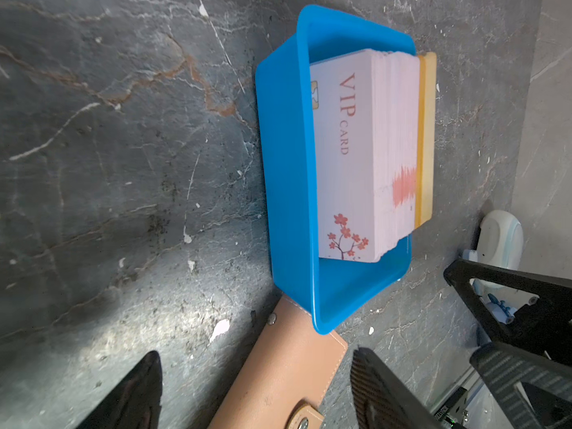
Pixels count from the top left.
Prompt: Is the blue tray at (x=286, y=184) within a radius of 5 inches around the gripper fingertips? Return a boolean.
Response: true

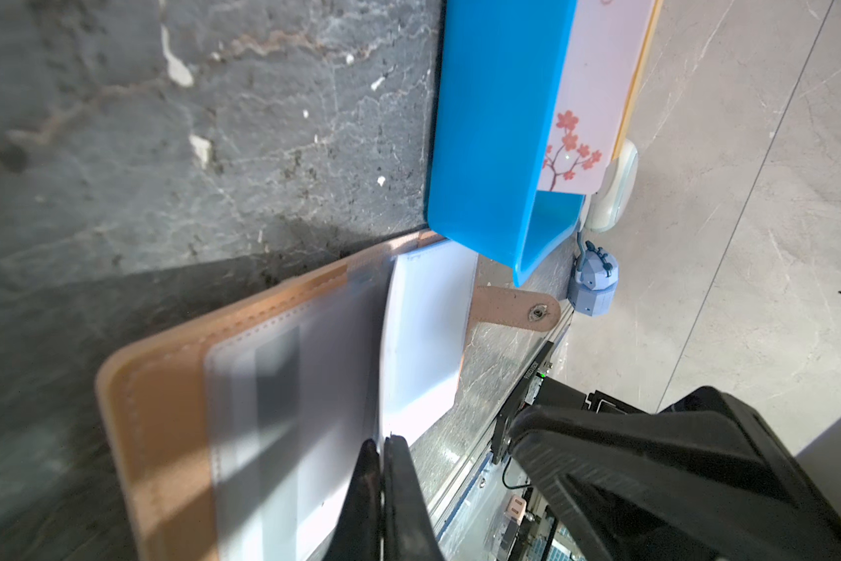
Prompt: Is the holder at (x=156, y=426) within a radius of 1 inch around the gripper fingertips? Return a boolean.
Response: false

